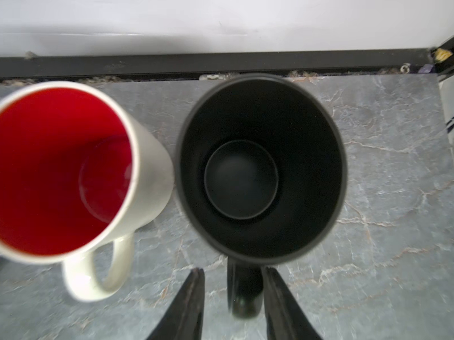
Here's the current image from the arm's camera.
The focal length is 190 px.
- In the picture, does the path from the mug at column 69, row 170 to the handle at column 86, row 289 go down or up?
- Down
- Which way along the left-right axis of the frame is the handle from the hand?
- Left
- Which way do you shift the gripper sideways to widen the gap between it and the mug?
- Right
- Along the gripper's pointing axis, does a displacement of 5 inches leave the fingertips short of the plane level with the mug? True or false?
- False
